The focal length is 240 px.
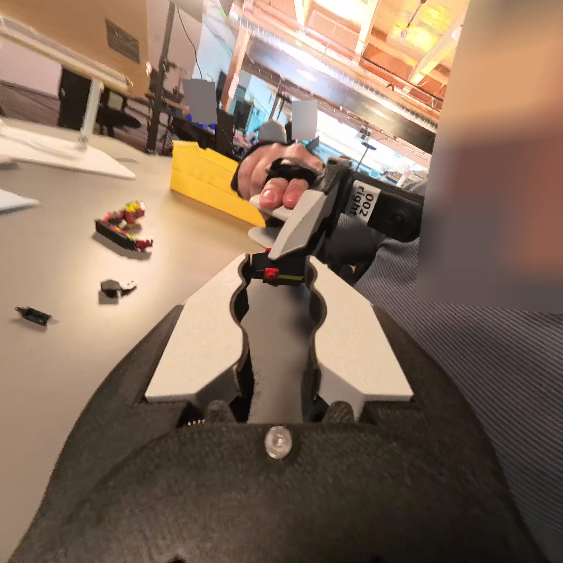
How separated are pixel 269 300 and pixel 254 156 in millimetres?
192

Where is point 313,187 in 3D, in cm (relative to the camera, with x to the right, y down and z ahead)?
(2.4, -6.9, 17.4)

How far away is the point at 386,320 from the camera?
0.088 m

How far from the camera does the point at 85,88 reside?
212.5 centimetres

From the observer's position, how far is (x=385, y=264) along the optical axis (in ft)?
1.052

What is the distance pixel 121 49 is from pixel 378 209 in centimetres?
60.4

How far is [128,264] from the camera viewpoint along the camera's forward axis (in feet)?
0.907

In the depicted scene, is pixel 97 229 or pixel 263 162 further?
pixel 97 229

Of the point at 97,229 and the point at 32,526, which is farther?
the point at 97,229

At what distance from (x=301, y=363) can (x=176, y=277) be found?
0.606ft

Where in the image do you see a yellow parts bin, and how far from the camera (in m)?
[207, 179], 0.561 m

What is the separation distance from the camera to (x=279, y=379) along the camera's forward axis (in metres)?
0.233

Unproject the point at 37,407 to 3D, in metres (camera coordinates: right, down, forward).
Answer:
(-0.142, 0.073, 0.137)

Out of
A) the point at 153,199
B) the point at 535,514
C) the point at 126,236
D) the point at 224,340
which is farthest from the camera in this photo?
the point at 153,199

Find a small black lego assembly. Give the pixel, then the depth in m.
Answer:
(279,269), 0.141 m

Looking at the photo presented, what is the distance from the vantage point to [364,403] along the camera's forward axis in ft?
0.206

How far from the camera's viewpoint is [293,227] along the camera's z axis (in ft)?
0.490

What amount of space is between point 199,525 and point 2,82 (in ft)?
19.642

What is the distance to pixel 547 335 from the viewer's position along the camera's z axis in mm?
176

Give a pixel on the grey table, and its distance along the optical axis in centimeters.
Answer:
(76,350), 17.3 centimeters
